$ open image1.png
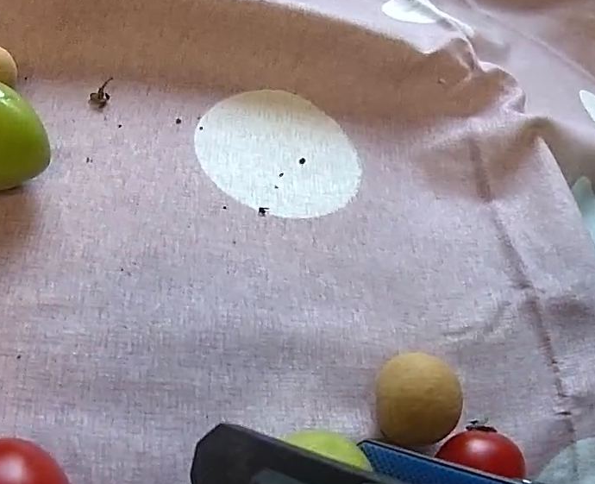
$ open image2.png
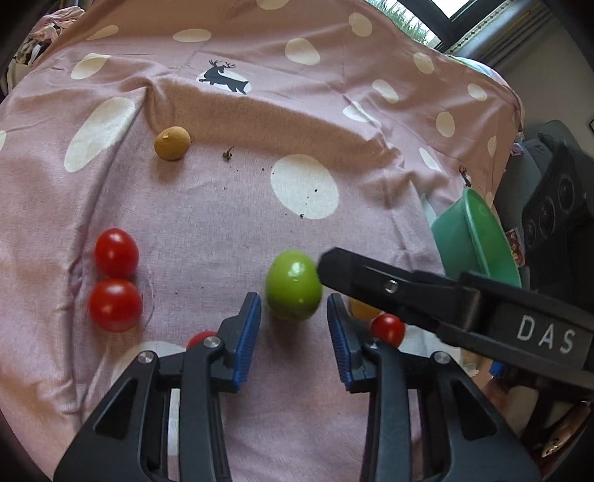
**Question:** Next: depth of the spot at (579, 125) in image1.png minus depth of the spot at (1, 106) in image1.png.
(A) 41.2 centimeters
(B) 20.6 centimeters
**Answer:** B

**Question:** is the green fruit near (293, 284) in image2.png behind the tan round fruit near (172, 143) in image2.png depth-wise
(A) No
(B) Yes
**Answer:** A

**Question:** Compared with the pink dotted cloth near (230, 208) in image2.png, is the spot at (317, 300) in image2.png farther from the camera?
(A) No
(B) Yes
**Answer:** A

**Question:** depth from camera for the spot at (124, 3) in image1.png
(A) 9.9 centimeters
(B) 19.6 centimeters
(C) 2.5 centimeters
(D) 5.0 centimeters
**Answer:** B

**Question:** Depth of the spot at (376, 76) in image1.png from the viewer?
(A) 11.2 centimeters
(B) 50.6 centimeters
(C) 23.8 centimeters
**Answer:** C

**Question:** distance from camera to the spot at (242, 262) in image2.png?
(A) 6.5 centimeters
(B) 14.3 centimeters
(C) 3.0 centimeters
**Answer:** B

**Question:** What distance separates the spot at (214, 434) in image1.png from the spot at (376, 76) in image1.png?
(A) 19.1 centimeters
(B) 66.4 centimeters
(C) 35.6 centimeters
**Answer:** A

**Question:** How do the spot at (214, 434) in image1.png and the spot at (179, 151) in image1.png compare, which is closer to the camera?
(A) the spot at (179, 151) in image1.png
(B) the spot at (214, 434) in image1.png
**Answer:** B

